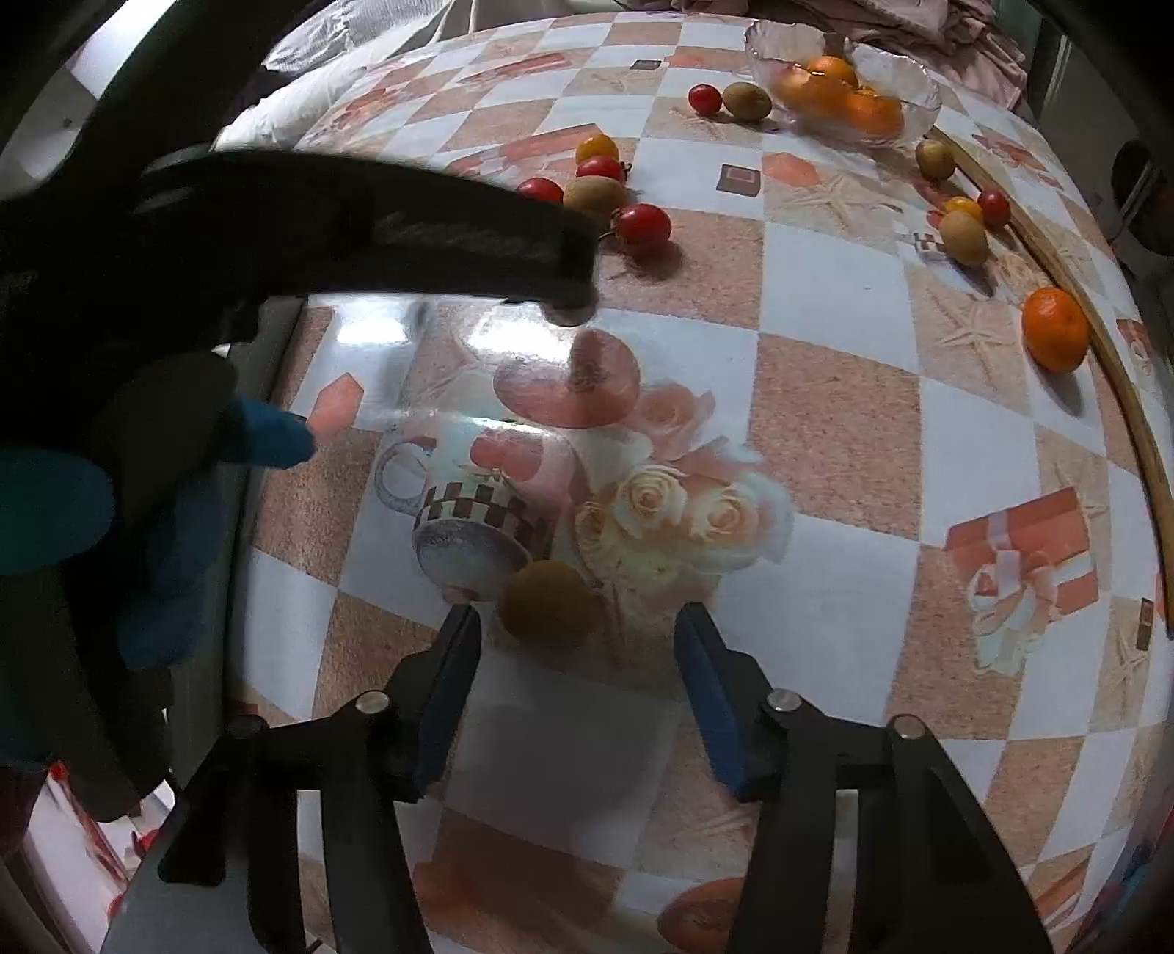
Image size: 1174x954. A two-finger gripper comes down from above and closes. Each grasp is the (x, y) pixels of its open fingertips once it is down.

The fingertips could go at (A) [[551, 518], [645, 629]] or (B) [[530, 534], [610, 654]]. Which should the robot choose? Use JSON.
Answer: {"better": "B", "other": "slips"}

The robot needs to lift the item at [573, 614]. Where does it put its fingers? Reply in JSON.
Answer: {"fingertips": [[547, 680], [557, 526]]}

